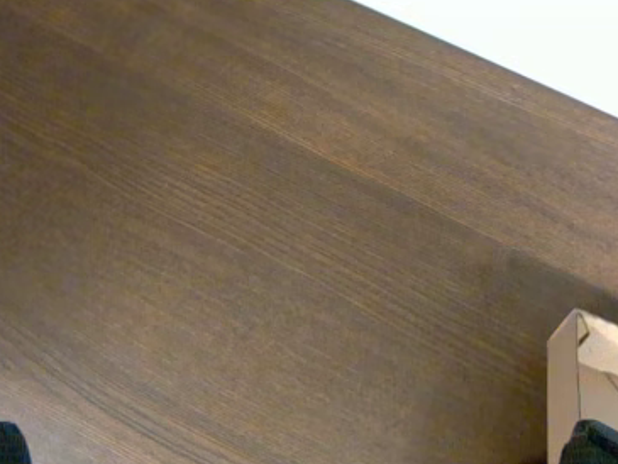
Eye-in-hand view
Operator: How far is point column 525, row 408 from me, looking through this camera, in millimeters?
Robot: 429 millimeters
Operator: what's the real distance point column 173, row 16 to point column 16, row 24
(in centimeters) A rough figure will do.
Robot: 15 centimeters
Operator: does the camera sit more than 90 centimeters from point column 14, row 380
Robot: nope
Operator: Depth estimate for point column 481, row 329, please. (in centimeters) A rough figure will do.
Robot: 44 centimeters
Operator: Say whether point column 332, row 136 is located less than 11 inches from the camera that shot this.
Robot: nope
